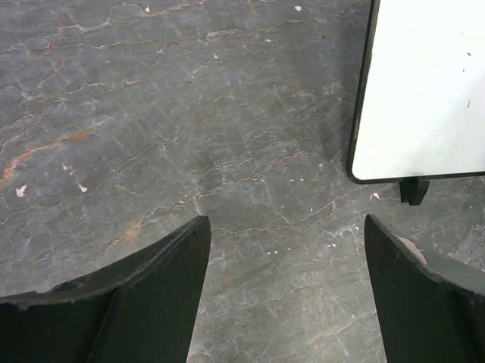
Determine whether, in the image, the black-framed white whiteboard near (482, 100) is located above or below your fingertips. above
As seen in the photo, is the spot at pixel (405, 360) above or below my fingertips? below
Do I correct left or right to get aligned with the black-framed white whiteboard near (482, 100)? right
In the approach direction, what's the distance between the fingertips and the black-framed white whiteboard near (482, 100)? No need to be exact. 17 centimetres
